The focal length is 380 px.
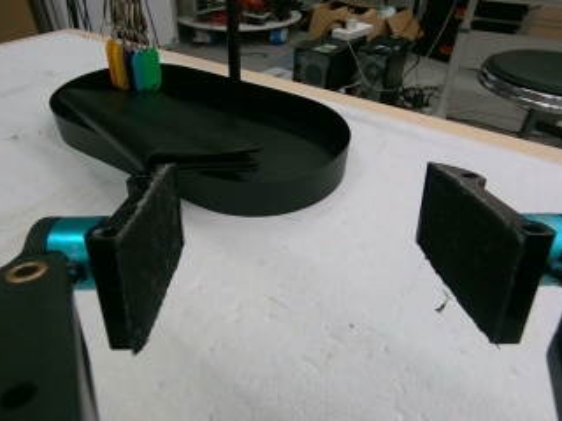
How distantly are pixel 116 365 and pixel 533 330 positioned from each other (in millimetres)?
212

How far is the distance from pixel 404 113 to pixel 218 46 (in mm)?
2866

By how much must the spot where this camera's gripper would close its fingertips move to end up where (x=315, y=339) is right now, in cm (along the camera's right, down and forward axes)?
(1.2, 5.7, 8.1)

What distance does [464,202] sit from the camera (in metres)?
0.10

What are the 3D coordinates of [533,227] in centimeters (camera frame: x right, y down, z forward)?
(5.1, 0.3, 7.9)

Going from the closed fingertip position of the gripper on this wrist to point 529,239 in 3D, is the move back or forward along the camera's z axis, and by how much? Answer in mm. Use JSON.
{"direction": "back", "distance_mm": 37}

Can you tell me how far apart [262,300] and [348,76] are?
5.410 ft

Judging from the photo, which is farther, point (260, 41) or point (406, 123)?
point (260, 41)

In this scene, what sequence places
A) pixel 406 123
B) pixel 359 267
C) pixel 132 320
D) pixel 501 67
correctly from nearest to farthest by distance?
1. pixel 132 320
2. pixel 359 267
3. pixel 406 123
4. pixel 501 67

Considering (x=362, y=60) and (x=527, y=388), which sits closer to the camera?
(x=527, y=388)

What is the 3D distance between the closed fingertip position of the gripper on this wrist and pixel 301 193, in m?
0.15

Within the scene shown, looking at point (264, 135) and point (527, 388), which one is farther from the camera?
point (264, 135)

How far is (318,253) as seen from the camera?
0.791 ft

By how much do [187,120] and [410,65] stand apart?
2.23 meters

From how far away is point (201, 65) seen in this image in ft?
1.79

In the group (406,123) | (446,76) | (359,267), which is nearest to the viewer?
(359,267)

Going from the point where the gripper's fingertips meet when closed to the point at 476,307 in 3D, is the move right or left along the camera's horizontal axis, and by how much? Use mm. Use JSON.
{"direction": "right", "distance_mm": 41}

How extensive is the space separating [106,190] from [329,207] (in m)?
0.17

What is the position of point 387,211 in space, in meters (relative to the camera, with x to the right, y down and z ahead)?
(0.077, 0.001, 0.278)

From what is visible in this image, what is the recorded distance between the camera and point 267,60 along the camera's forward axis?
2.60 m

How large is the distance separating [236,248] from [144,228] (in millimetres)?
156

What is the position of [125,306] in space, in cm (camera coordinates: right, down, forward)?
(-3.3, 2.0, 7.9)

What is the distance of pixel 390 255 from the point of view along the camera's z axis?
242mm

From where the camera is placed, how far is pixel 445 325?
20.2 centimetres

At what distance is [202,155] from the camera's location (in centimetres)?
25.8

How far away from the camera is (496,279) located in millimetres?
84

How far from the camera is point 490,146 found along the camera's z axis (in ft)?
1.20
